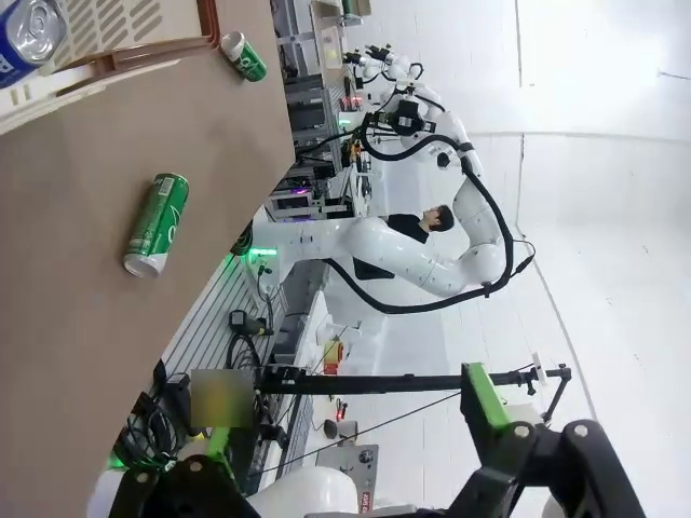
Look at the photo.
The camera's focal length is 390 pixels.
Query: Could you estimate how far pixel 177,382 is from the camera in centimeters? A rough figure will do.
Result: Around 71 centimetres
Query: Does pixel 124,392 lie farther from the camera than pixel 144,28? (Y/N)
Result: Y
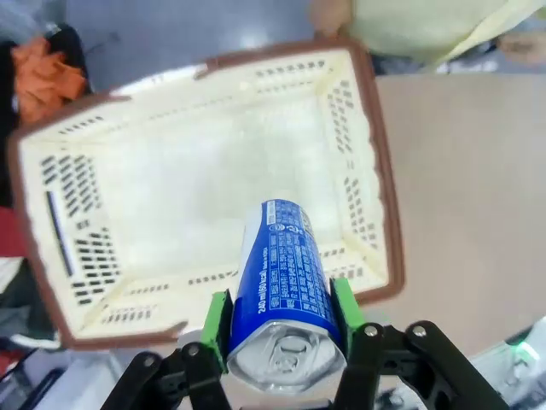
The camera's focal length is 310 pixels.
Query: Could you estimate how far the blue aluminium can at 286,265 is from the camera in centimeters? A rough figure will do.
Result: Around 15 centimetres
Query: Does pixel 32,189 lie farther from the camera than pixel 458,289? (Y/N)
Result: N
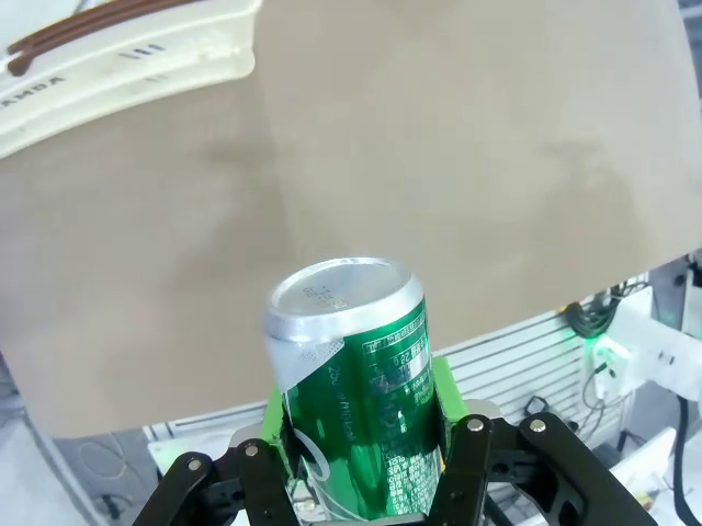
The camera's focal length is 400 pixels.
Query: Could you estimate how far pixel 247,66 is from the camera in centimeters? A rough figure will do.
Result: Around 34 centimetres
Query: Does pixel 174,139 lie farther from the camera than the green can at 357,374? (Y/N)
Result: Y
